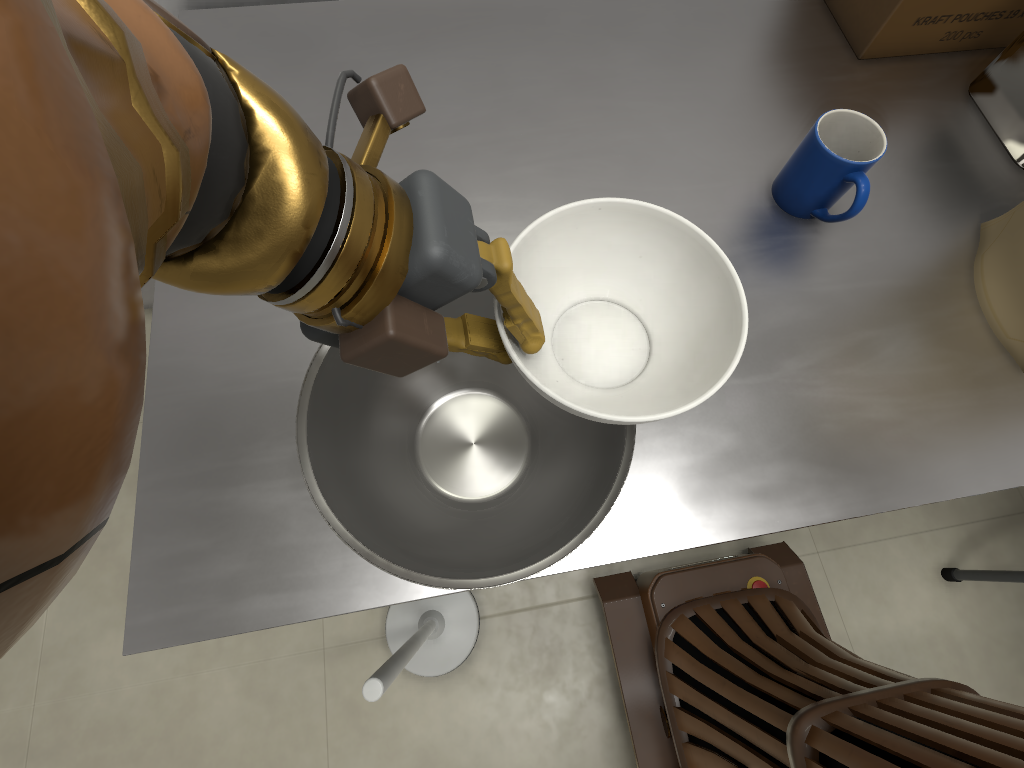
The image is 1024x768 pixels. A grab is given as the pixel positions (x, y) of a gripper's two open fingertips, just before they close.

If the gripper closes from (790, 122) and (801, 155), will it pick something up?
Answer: No

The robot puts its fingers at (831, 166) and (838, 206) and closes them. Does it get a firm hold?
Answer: Yes

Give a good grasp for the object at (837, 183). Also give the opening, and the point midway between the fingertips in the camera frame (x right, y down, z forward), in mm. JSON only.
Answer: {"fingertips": [[793, 143], [869, 174]], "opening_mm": 90, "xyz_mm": [367, -259, 556]}

